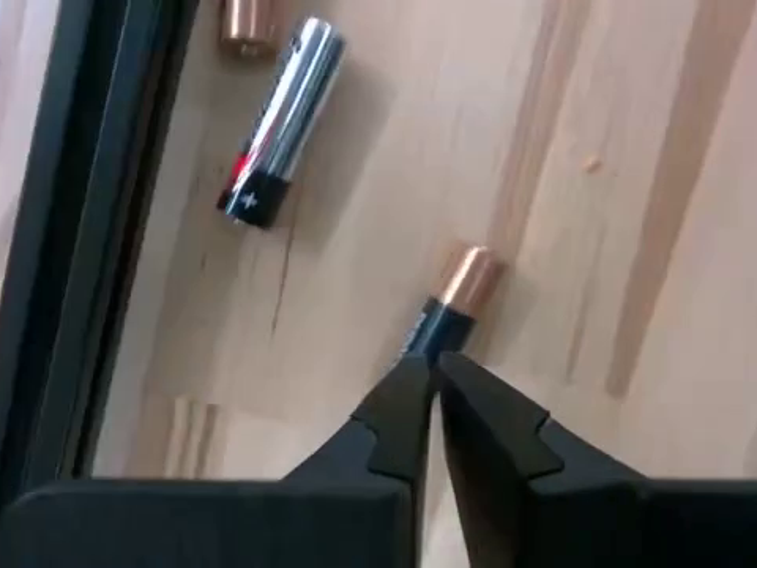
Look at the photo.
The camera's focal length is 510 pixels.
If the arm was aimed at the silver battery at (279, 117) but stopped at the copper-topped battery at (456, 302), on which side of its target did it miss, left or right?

right

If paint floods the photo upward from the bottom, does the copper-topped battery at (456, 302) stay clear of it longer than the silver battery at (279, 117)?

no

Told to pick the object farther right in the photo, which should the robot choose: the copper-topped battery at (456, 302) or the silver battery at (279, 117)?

the copper-topped battery

